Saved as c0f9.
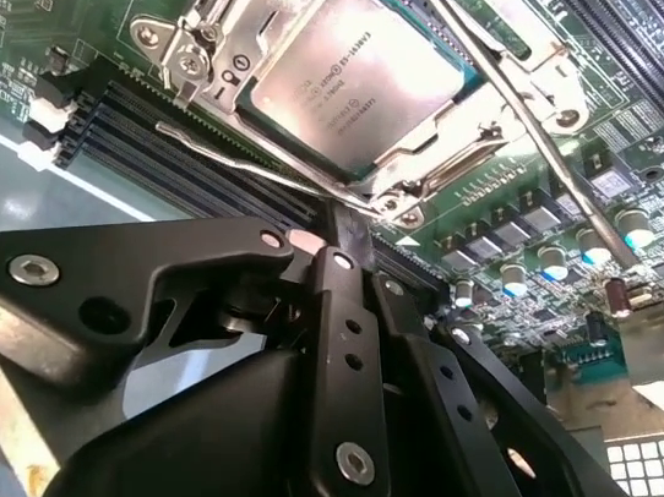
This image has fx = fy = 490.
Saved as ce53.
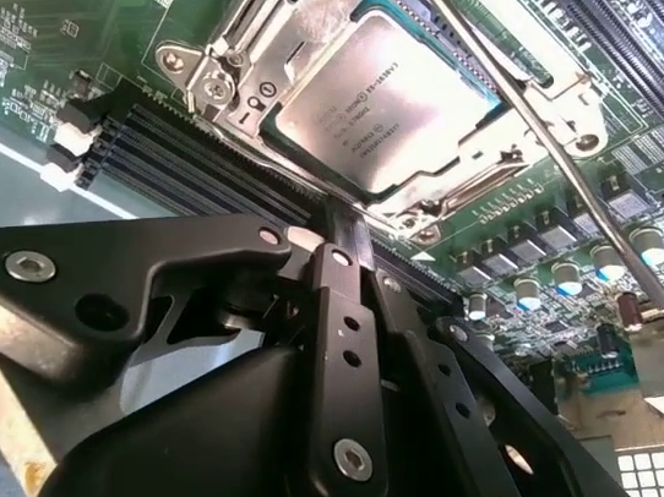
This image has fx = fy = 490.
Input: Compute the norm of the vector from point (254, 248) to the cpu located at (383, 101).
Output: 0.047 m.
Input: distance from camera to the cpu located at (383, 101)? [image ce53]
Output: 0.116 m.
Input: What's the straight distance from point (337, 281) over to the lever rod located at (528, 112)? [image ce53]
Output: 0.058 m.
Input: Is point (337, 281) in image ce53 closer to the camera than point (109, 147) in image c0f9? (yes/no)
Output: Yes.
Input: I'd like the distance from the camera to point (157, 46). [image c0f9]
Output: 0.124 m.
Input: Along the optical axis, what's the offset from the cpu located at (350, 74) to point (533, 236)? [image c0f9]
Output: 0.044 m.
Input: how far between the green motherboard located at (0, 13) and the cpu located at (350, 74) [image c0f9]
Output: 0.096 m.
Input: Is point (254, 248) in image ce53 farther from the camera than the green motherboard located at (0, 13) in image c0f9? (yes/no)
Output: No.
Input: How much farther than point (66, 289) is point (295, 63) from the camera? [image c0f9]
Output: 0.046 m.
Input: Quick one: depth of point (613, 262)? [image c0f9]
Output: 0.161 m.
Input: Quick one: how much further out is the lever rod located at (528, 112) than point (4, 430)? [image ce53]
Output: 0.046 m.
